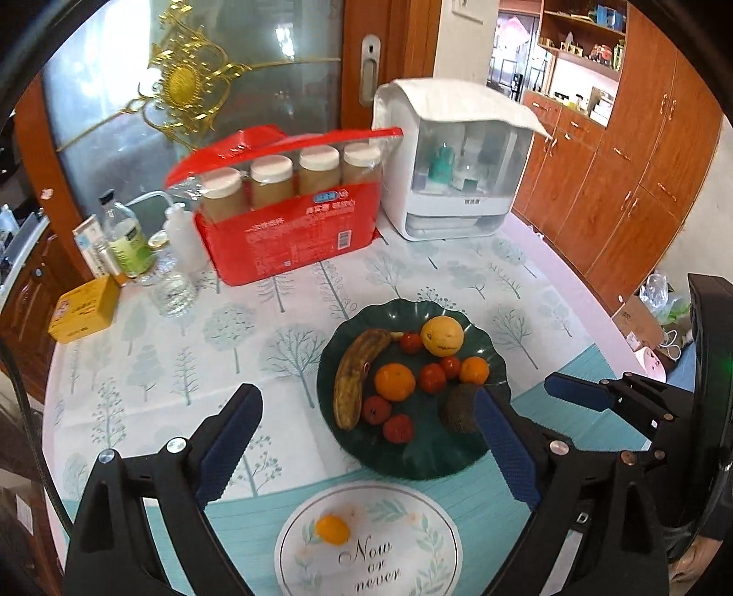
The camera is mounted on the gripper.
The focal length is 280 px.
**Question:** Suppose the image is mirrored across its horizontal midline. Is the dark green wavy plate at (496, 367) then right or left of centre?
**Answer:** Right.

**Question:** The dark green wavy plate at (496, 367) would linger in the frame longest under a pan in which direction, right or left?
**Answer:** Right.

